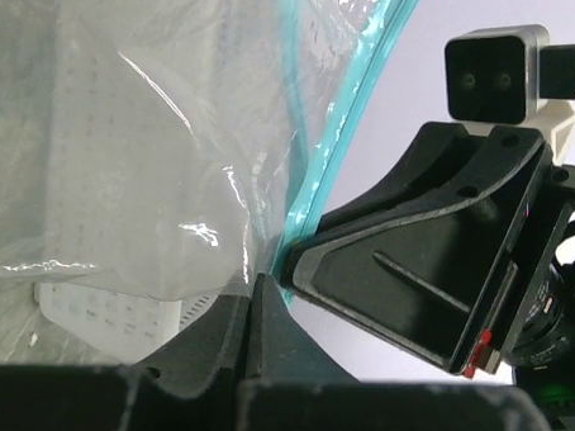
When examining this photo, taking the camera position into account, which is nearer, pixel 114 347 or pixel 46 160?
pixel 46 160

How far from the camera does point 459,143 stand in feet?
0.708

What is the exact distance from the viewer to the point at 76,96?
0.257 m

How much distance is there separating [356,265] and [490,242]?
2.39 inches

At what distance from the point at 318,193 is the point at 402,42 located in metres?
0.649

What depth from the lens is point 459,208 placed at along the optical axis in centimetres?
18.1

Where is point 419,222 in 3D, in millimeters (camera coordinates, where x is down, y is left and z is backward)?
(3, -47, -179)

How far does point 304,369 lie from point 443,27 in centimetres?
75.0

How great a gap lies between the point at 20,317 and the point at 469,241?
263mm

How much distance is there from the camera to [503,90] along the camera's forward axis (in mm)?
232

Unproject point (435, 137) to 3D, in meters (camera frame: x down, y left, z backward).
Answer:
(-0.035, -0.065, -0.222)

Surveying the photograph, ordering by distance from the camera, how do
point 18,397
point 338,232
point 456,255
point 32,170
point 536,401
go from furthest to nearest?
point 536,401 > point 32,170 > point 456,255 > point 338,232 > point 18,397

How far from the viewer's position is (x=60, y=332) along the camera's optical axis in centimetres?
34.9

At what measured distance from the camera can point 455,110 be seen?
0.829 feet

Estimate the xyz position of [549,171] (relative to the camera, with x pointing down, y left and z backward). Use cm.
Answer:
(-1.8, -10.5, -20.1)

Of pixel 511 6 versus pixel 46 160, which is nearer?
pixel 46 160

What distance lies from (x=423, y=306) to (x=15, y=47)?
0.725ft

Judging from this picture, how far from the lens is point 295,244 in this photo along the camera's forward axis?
15.9cm

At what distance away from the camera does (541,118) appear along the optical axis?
23.0 centimetres

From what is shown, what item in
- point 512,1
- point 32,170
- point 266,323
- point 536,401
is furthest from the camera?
point 512,1

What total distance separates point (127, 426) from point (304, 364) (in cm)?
4.9

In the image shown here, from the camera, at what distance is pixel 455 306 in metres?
0.185

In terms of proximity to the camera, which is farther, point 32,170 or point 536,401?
point 536,401
